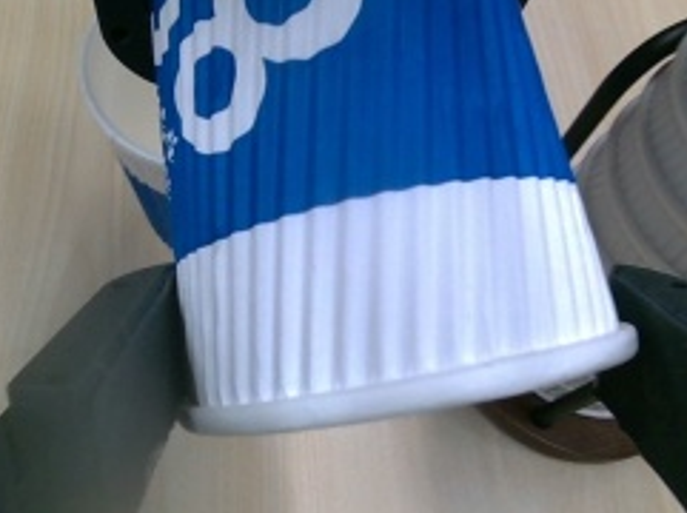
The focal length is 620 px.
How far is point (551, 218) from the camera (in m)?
0.079
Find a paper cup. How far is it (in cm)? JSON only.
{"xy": [391, 277], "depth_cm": 7.5}
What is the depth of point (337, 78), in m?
0.079
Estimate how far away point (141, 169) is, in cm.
17.3
